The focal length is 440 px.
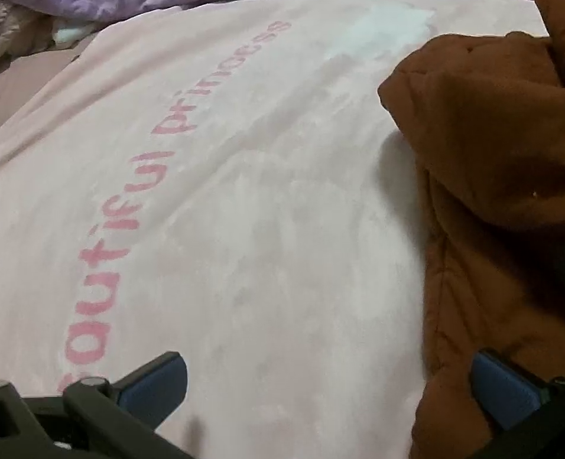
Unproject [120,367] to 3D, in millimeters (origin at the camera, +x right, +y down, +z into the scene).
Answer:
(-78, 63, 193)

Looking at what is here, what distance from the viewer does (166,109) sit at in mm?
339

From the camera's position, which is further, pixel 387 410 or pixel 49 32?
pixel 49 32

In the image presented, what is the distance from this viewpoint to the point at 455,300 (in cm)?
16.6

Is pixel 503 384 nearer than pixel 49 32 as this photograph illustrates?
Yes

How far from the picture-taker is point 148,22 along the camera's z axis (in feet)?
1.62

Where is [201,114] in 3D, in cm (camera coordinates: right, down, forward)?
(-6.1, -8.6, 32.2)

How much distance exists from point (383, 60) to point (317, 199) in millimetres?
168

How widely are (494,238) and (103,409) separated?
15.4 centimetres

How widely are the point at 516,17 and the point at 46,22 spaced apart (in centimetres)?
70.7

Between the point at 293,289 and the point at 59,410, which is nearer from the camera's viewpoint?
the point at 59,410

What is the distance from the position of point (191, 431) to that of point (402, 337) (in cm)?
9.7

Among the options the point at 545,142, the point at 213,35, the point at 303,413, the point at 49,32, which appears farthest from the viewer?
the point at 49,32

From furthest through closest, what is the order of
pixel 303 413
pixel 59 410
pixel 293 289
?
pixel 293 289
pixel 303 413
pixel 59 410

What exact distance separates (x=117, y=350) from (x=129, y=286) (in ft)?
0.12

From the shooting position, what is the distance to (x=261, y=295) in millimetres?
206

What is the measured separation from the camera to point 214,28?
1.427 feet

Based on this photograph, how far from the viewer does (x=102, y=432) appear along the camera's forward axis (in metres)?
0.07

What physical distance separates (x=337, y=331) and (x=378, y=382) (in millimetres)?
29

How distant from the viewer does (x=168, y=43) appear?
0.43 m

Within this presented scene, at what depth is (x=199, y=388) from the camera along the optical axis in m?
0.18

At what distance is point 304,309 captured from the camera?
19.6 cm

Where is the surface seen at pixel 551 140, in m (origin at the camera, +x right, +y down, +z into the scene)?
(0.091, -0.032, 0.130)
